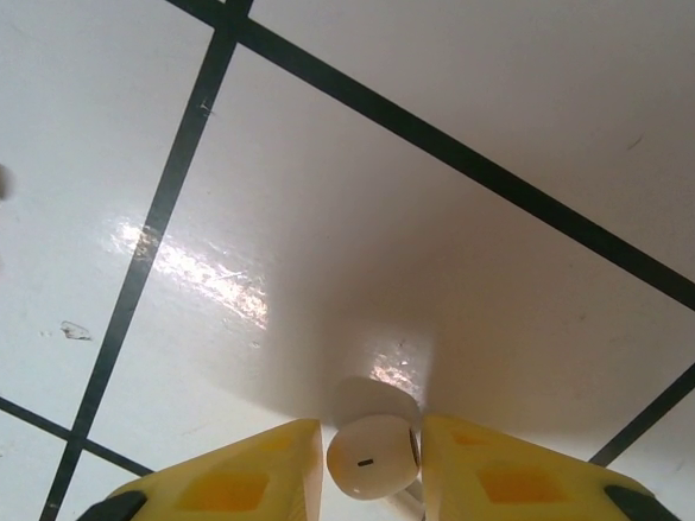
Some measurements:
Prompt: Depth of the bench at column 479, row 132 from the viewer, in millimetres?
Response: 73mm.

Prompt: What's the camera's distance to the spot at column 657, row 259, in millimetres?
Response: 76mm.

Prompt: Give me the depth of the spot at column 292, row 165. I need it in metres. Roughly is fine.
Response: 0.08m.

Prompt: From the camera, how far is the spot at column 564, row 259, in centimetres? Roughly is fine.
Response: 8cm.

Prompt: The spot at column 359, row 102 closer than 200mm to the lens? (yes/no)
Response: Yes.

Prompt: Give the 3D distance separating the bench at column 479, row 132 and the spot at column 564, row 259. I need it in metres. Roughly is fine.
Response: 0.03m.

